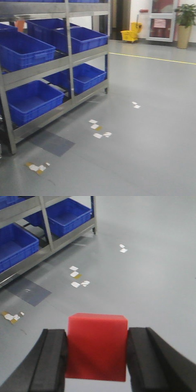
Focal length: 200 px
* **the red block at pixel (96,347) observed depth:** 4.5 inches
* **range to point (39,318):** 54.2 inches
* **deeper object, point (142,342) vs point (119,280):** point (119,280)
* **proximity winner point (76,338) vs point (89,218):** point (76,338)
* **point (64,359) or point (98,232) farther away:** point (98,232)
